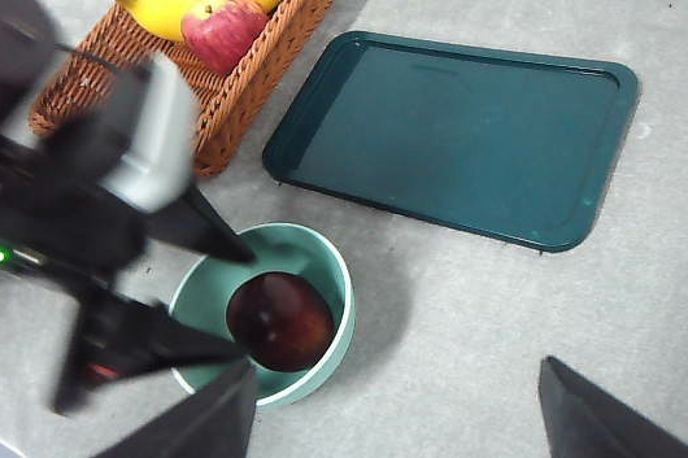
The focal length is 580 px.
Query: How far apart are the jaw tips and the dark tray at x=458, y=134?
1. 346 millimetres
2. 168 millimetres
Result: 1.
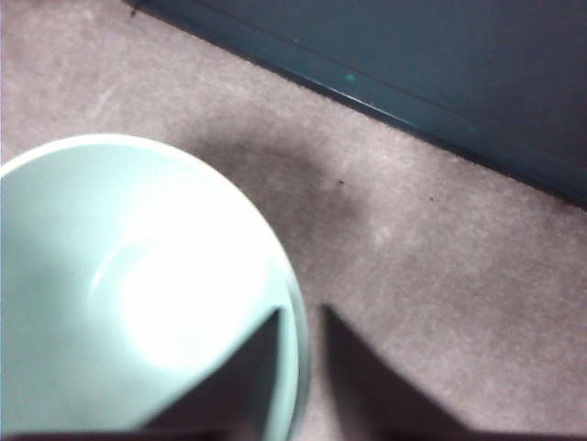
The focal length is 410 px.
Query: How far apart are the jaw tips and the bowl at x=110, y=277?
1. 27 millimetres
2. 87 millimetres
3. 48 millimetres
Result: 2.
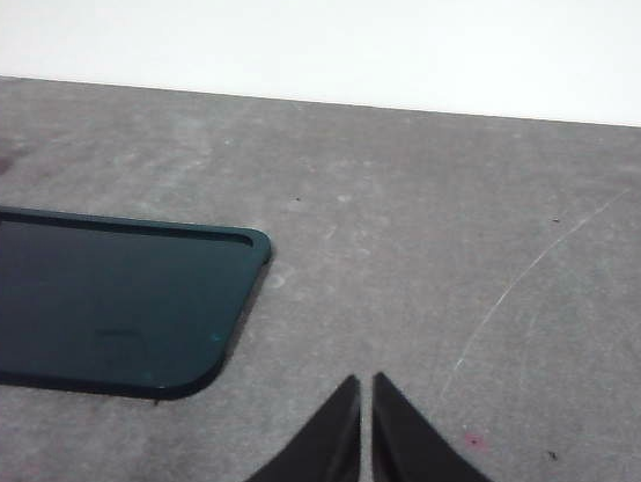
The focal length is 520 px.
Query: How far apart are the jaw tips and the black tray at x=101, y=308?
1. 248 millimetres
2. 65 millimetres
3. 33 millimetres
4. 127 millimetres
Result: 1.
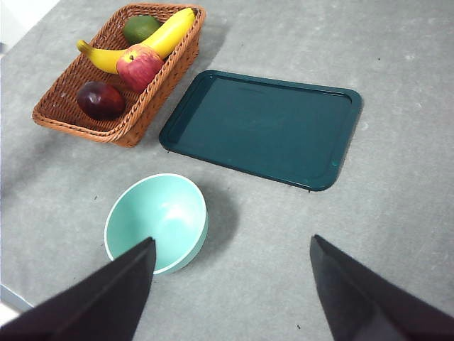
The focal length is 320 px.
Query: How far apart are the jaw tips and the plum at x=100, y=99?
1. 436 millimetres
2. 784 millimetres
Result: 1.
